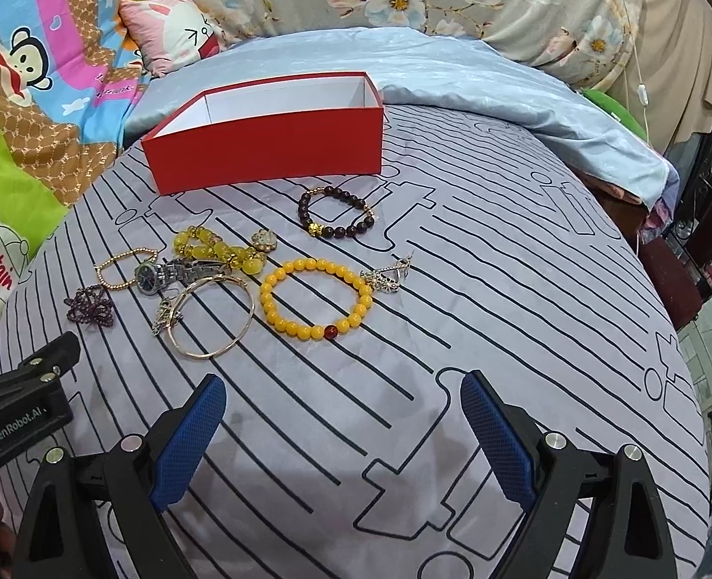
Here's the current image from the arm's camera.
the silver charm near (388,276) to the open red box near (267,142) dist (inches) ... 6
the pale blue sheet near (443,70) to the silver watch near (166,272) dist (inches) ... 25
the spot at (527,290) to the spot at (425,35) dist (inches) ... 46
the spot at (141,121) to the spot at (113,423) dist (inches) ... 20
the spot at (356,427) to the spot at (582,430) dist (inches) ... 5
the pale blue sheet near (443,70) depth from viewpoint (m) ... 0.51
